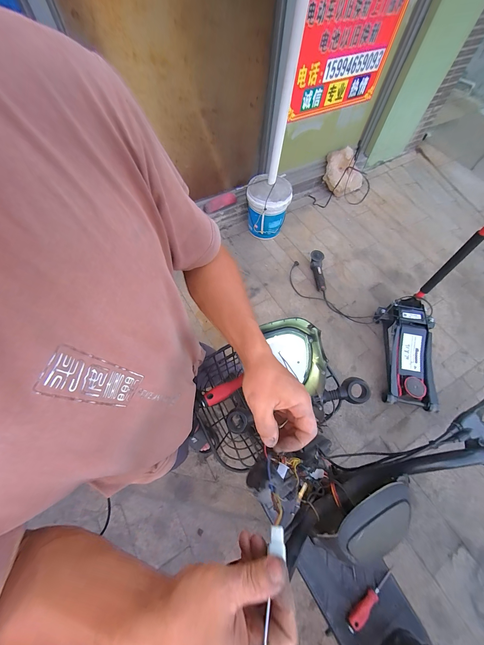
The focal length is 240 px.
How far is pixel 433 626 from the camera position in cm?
84.4

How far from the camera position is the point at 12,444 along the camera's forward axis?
0.561 ft

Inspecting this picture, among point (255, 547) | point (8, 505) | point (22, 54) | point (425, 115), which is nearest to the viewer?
point (22, 54)

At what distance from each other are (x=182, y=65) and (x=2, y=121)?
50.26 inches

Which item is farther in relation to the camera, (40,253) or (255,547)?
(255,547)

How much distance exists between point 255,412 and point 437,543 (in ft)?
4.381

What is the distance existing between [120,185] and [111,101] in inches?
2.19

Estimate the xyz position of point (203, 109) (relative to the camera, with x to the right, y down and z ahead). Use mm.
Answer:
(-193, -1068, 1217)

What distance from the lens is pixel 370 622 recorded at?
2.174ft

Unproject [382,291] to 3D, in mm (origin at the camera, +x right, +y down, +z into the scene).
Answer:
(896, -200, 1547)

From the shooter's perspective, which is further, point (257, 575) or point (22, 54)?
point (257, 575)

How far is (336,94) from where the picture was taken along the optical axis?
1.442 m

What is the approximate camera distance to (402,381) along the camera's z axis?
1.237m

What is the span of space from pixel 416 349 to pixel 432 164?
184.2 centimetres

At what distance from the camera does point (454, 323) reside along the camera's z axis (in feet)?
4.762

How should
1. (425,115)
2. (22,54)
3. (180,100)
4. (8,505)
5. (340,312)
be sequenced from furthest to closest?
(425,115) > (340,312) > (180,100) > (8,505) > (22,54)

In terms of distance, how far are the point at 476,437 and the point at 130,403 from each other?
1.582 feet

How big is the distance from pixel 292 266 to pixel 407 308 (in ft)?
2.309

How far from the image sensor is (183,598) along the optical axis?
19.6 centimetres

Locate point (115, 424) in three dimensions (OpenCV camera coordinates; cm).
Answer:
(-14.2, 11.5, 27.2)

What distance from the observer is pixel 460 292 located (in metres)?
1.580

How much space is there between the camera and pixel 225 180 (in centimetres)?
159.2

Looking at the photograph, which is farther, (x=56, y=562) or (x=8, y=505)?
(x=56, y=562)
